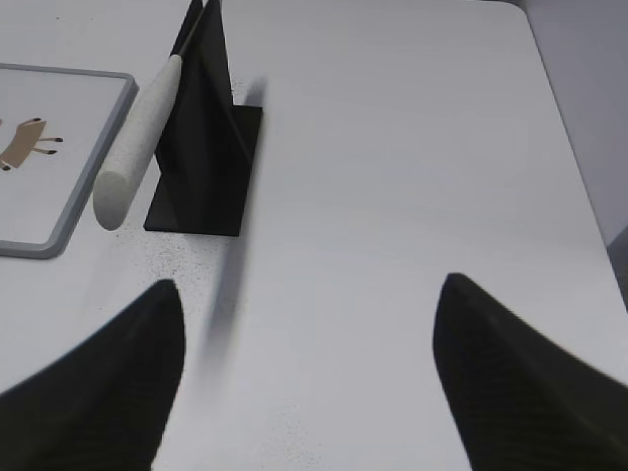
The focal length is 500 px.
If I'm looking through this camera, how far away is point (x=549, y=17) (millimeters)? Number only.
535
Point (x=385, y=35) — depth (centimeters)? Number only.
56.1
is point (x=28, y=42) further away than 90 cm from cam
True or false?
false
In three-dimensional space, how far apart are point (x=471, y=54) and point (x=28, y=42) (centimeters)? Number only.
48.4
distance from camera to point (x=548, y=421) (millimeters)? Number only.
71
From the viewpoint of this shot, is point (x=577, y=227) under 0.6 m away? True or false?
true
